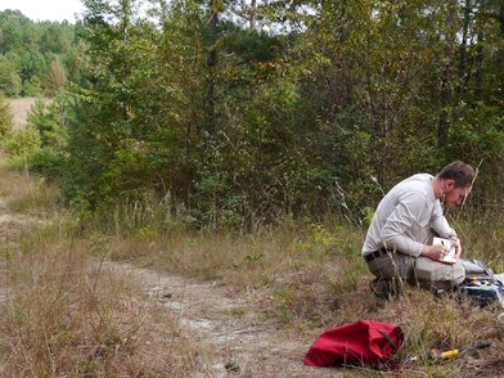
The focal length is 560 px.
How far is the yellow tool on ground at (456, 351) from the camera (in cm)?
313.3
